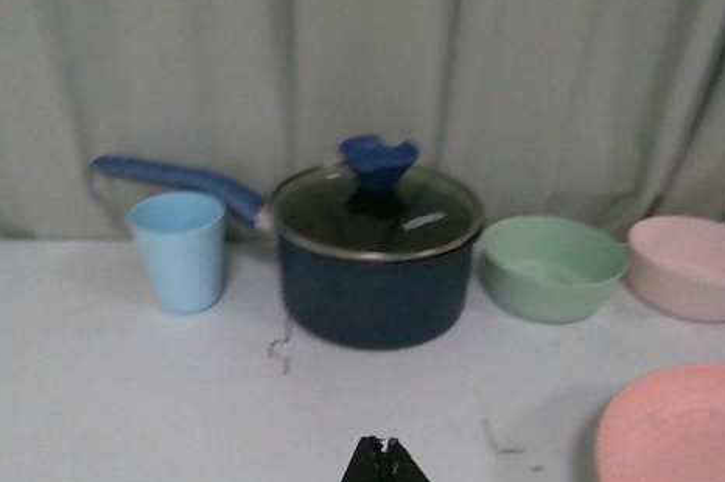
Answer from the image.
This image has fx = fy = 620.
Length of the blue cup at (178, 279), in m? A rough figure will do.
It comes to about 0.10 m.
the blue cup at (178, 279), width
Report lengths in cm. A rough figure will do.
Approximately 7 cm.
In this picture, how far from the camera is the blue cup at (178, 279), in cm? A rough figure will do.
I'd say 51 cm.
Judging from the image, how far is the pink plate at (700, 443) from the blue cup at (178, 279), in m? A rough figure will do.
Approximately 0.39 m.
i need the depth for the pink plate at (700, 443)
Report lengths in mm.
Approximately 387 mm.
